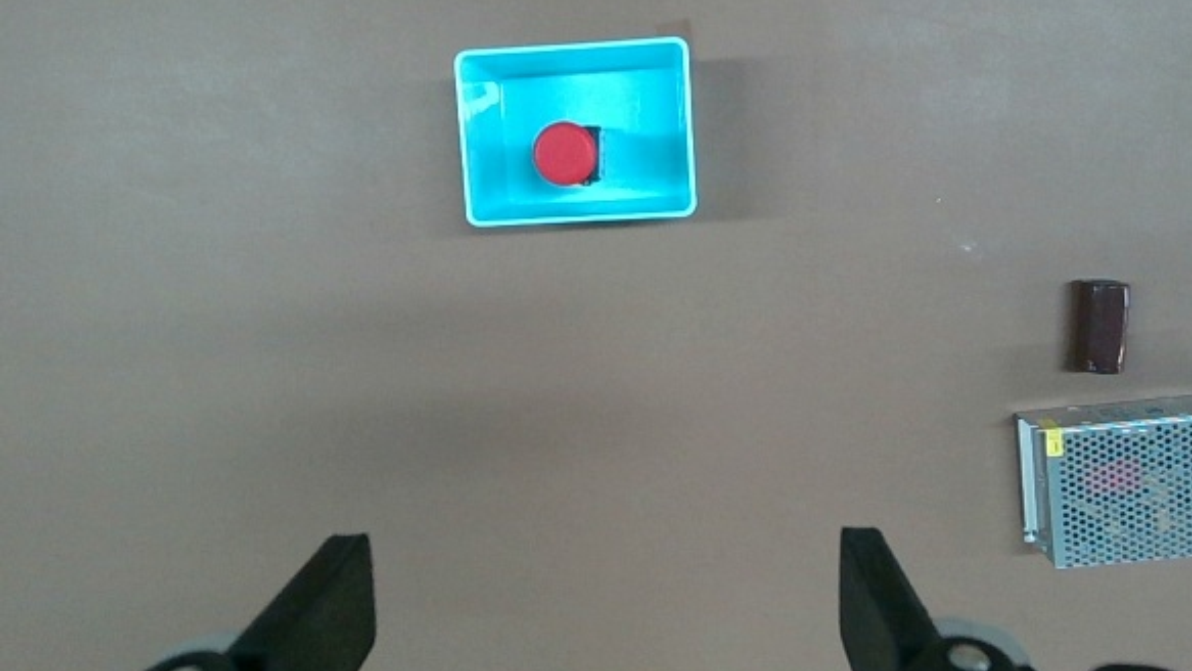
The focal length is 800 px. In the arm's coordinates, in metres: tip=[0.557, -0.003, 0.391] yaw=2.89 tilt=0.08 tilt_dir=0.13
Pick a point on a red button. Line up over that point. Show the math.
Red button: at (565, 154)
Where the gripper would land: (688, 271)
Error right in the picture ≈ -0.065 m
Error up in the picture ≈ 0.083 m
Picture right, in the arm's axes = (cos(yaw), sin(yaw)) = (cos(2.89), sin(2.89)) = (-0.969, 0.249)
Picture up, in the arm's axes = (-sin(yaw), cos(yaw)) = (-0.249, -0.969)
Move = error right * picture right + error up * picture up = -0.065 * (-0.969, 0.249) + 0.083 * (-0.249, -0.969) = (0.042, -0.097) m
Target = tip + move = (0.557, -0.003) + (0.042, -0.097) = (0.599, -0.100) m
Length of the move = sqrt(0.042^2 + (-0.097)^2) = 0.106 m
Lined up before the move (within 0.02 m)? 0.106 >= 0.02, so no
